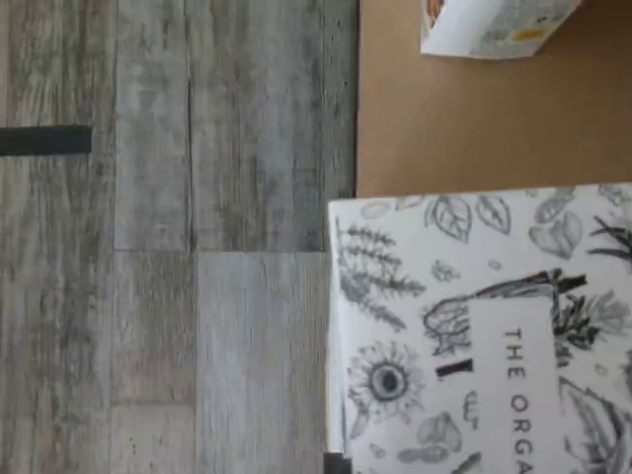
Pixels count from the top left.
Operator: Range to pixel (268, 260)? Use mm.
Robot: 383 millimeters
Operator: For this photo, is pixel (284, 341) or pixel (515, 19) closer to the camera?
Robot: pixel (515, 19)
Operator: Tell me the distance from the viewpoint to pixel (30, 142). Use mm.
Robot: 387 millimeters
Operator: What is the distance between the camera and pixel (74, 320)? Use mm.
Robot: 382 millimeters
